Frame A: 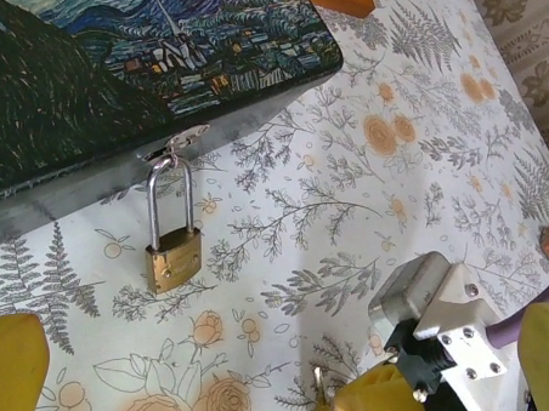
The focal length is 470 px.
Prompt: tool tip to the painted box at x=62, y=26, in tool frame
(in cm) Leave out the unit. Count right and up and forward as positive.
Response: -8.1, 4.0, 11.0

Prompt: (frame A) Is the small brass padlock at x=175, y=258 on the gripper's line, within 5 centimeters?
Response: No.

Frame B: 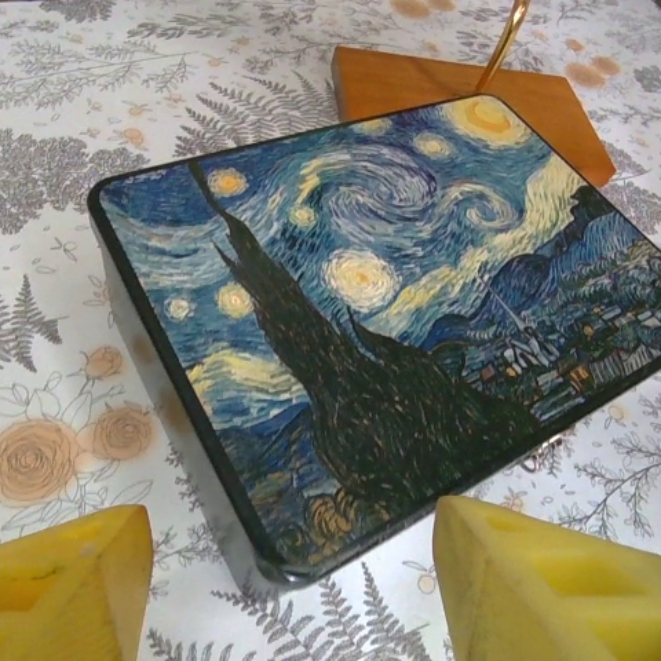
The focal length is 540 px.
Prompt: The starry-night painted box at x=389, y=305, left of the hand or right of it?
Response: right

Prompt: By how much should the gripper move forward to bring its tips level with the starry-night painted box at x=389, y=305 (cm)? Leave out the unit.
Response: 12.9

